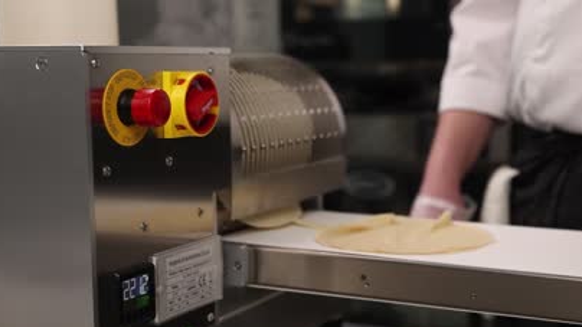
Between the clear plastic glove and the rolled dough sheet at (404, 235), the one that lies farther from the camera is the clear plastic glove.
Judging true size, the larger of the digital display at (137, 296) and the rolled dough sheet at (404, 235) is the rolled dough sheet.
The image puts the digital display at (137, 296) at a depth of 139cm.
